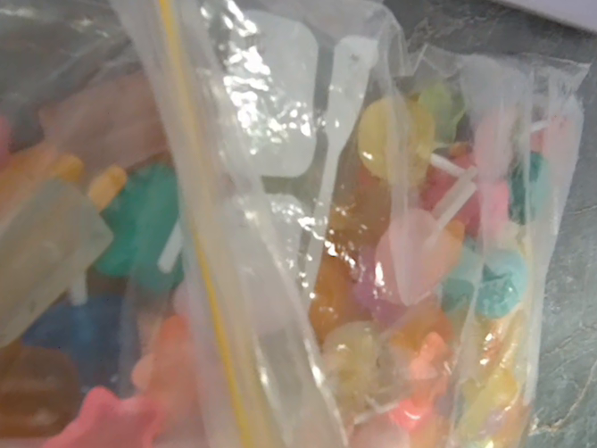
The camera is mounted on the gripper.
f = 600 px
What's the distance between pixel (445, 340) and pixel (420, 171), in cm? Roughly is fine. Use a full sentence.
Taking depth into account, pixel (445, 340) and pixel (420, 171) are 5 centimetres apart.
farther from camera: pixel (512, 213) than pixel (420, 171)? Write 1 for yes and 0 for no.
1
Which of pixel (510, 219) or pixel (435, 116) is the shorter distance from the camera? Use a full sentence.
Looking at pixel (510, 219) and pixel (435, 116), what sits nearer the lens is pixel (435, 116).
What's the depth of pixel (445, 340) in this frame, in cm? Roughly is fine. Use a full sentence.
From the viewpoint of this photo, pixel (445, 340) is 17 centimetres away.
